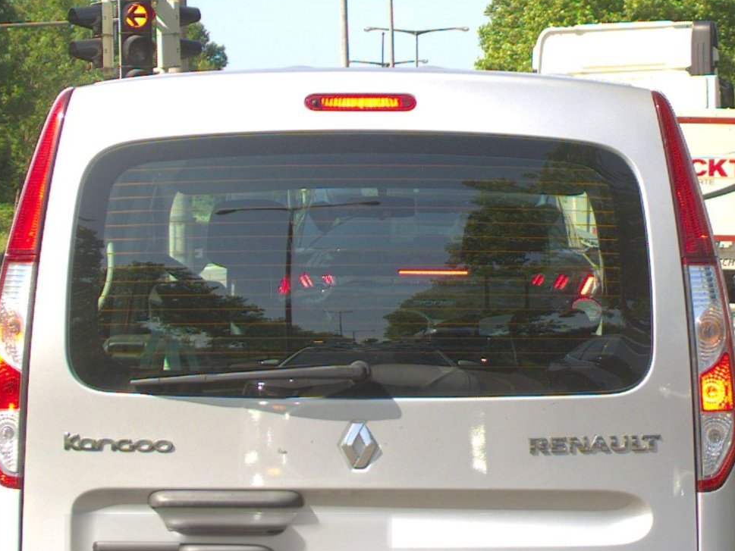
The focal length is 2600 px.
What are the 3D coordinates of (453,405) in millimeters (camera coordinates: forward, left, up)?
(5386, -180, -268)

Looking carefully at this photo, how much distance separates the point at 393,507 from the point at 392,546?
0.26 feet

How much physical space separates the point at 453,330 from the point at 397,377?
6.6 inches

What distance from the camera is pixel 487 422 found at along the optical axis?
17.4 ft

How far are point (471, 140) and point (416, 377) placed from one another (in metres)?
0.50

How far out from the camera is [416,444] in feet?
17.5

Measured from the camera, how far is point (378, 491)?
5.36 m

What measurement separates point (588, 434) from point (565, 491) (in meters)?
0.13

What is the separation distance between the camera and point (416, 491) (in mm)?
5355

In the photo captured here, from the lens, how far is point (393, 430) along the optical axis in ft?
17.5

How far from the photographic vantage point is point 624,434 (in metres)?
5.38

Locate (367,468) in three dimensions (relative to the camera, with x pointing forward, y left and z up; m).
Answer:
(5.19, 0.00, -0.38)

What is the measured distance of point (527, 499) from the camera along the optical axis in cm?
534

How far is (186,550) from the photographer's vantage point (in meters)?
5.43

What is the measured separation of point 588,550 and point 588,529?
4 centimetres

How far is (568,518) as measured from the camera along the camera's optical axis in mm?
5380

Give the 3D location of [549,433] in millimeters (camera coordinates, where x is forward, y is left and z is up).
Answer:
(5348, -375, -324)

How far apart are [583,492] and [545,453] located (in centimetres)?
11
